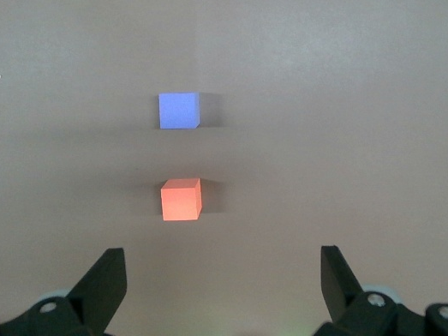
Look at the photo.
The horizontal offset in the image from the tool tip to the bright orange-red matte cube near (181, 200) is 0.100 m to the left.
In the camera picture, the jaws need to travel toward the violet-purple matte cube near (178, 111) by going up.
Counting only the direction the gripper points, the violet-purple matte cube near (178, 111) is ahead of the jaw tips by 0.407 m.
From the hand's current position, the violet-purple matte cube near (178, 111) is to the left.
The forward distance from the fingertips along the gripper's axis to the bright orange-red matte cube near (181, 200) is 0.418 m.
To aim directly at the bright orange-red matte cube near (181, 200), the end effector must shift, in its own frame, down.
